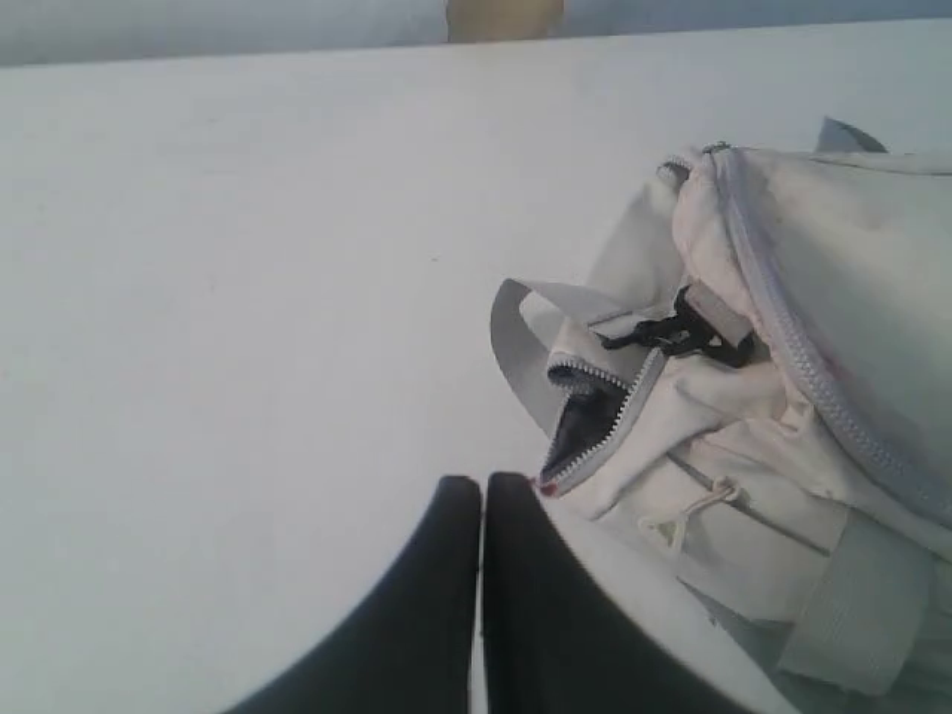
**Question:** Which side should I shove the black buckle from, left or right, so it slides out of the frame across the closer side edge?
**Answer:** left

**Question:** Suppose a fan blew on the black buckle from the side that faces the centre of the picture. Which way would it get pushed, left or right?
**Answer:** right

